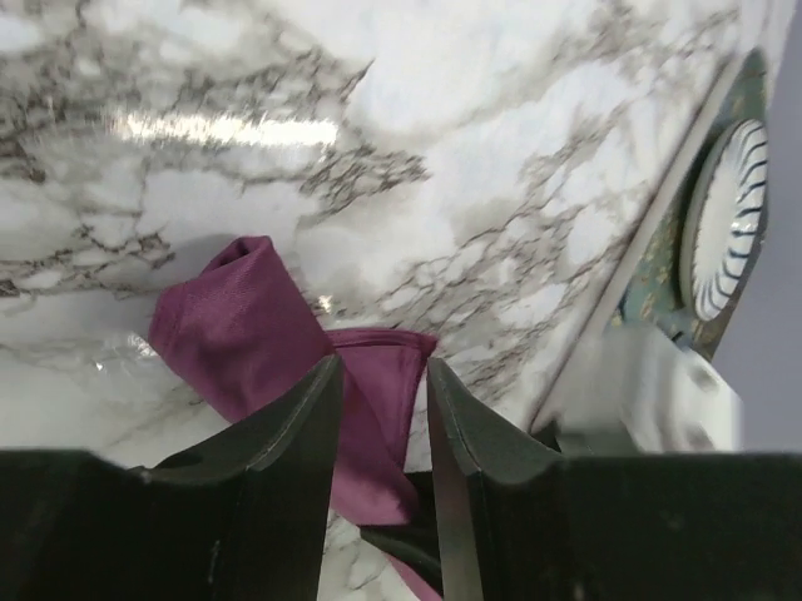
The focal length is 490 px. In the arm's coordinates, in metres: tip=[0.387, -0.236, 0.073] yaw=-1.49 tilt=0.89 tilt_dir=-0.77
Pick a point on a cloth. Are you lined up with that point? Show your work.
Cloth: pixel (238, 331)
Spot straight below the gripper: (281, 316)
Offset right in the picture ≈ -0.018 m
Offset up in the picture ≈ -0.001 m
Picture right, in the arm's axes = (cos(yaw), sin(yaw)) = (cos(-1.49), sin(-1.49)) = (0.081, -0.997)
Picture up, in the arm's axes = (-sin(yaw), cos(yaw)) = (0.997, 0.081)
Move = offset right × picture right + offset up × picture up = -0.018 × (0.081, -0.997) + (-0.001) × (0.997, 0.081) = (-0.002, 0.018) m
New position = tip + move = (0.387, -0.236) + (-0.002, 0.018) = (0.385, -0.218) m
Distance to move = √((-0.002)² + 0.018²) = 0.018 m
Lined up (within 0.02 m)? 0.018 < 0.02, so yes
